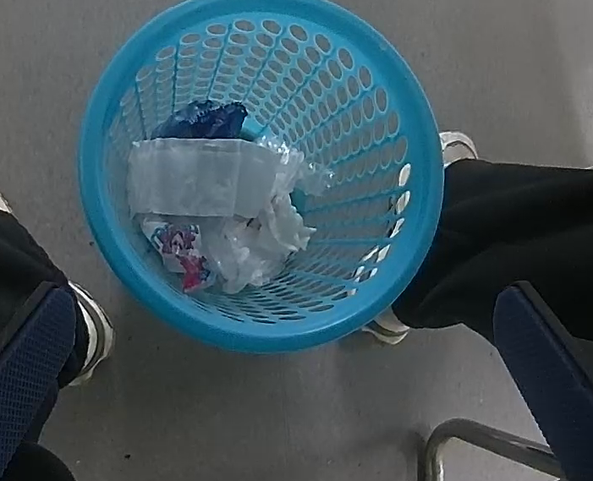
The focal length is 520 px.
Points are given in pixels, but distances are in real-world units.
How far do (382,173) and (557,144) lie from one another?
0.476m

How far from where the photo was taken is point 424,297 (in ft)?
1.569

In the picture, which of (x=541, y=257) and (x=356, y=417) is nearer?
(x=541, y=257)

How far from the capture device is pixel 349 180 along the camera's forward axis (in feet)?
1.601

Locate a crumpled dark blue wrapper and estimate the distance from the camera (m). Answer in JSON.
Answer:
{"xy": [211, 121], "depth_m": 0.462}

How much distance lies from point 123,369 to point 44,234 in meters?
0.168

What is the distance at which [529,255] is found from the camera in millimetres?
368

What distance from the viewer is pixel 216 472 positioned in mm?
553

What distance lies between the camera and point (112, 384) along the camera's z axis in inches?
20.70

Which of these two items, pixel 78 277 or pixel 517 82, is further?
pixel 517 82

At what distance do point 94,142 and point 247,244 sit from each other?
21.3 cm

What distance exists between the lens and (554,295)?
335 mm

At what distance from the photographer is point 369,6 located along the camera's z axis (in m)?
0.657

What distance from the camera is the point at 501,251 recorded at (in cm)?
39.9

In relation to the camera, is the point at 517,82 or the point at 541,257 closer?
the point at 541,257

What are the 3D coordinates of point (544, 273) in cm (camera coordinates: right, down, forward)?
(17.8, 2.9, 34.7)

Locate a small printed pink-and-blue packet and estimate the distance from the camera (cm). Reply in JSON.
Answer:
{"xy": [183, 252], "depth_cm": 42.7}

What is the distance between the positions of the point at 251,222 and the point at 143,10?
29.4 centimetres

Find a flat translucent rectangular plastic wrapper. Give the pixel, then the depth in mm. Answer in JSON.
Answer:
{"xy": [196, 178], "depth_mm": 454}

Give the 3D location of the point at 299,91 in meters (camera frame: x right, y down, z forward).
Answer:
(0.004, -0.139, 0.474)
